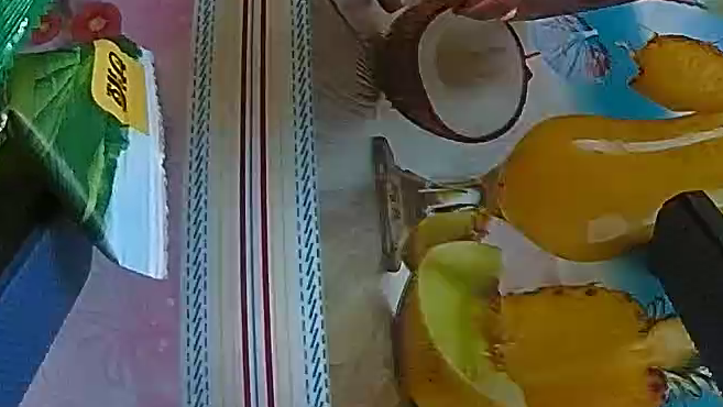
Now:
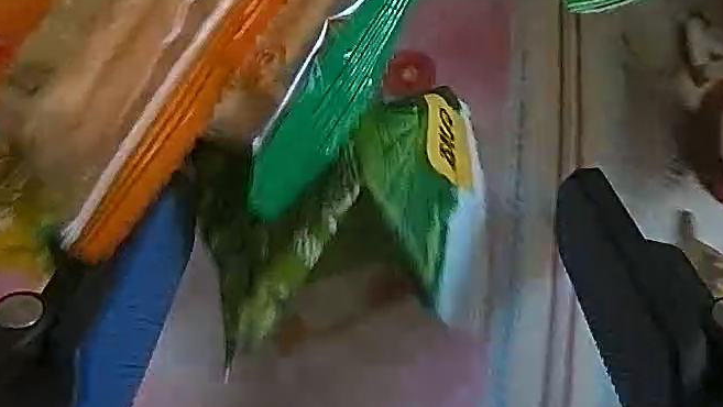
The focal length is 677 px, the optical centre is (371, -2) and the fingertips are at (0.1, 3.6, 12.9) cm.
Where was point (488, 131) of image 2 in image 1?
[171, 76]
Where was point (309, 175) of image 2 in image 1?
out of view
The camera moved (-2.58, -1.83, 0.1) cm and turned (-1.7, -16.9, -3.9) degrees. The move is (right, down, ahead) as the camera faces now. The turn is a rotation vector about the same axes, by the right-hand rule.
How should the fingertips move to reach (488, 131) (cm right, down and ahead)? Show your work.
In image 1: (171, 76)
Lens distortion: too large to triangulate
Estimated depth ≈ 13.9 cm
Right of the camera = (x − centre x) × depth / focal length = (488 − 371) × 13.9 / 677 = 2.4 cm
Down from the camera = (y − centre y) × depth / focal length = (131 − (-2)) × 13.9 / 677 = 2.7 cm
Offset = (right, down, depth) − fingertips = (2.4, 2.7, 13.9) − (0.1, 3.6, 12.9) = (2.3, -0.9, 1.0) cm
Would closing now pinch that exact spot? maybe
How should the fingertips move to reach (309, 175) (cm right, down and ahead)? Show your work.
In image 1: out of view, so can't triangulate
Estimated depth ≈ 10.8 cm
Right of the camera = (x − centre x) × depth / focal length = (309 − 371) × 10.8 / 677 = -1.0 cm
Down from the camera = (y − centre y) × depth / focal length = (175 − (-2)) × 10.8 / 677 = 2.8 cm
Offset = (right, down, depth) − fingertips = (-1.0, 2.8, 10.8) − (0.1, 3.6, 12.9) = (-1.1, -0.8, -2.1) cm
Would closing now pinch that exact spot? maybe
